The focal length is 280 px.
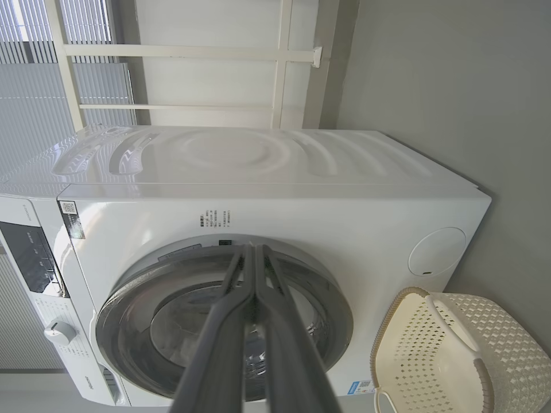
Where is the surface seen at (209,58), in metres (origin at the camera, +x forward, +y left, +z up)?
(1.071, 0.255, 0.579)

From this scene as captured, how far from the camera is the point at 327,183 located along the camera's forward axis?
463 millimetres

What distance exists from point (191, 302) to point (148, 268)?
11.9cm

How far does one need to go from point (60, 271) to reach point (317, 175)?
0.452 metres

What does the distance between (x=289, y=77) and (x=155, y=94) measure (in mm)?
558

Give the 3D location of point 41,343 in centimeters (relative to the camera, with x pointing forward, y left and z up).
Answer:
(162.7, 151.6, -89.7)

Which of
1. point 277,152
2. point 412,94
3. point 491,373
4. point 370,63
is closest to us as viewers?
point 491,373

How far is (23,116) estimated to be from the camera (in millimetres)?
1035

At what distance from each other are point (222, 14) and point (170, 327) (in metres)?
1.078

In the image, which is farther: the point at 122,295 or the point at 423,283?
the point at 423,283

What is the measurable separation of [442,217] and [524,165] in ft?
0.444

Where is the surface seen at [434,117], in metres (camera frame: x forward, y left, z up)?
(0.634, -0.342, 0.193)

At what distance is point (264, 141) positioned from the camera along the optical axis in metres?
0.627

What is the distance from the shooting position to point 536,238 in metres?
0.429

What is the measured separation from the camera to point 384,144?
678 millimetres

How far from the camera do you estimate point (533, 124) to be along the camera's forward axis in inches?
16.82

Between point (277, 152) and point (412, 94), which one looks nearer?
point (277, 152)

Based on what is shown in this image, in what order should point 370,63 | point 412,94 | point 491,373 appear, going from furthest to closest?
point 370,63 → point 412,94 → point 491,373

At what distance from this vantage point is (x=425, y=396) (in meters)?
0.572

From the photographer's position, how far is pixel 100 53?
2.972ft

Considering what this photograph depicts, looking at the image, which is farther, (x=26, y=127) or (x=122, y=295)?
(x=26, y=127)

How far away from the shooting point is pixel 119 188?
0.391 m

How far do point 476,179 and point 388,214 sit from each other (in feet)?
0.683
